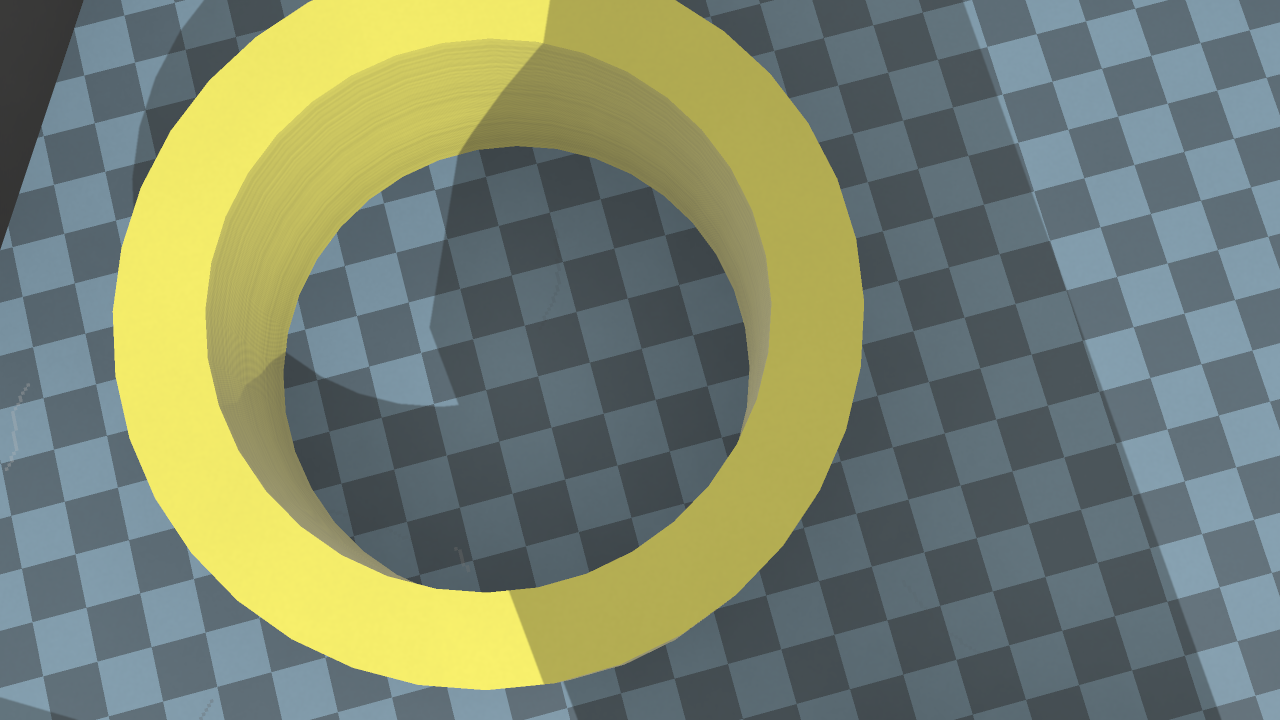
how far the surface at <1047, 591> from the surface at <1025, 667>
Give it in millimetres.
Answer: Around 13 millimetres.
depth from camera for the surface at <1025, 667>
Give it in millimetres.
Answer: Around 258 millimetres.
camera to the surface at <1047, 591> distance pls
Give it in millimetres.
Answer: Around 260 millimetres.
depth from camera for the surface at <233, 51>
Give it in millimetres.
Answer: Around 277 millimetres.
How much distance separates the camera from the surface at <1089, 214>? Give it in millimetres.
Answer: Around 272 millimetres.
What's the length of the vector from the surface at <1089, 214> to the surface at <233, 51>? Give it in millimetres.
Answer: Around 146 millimetres.
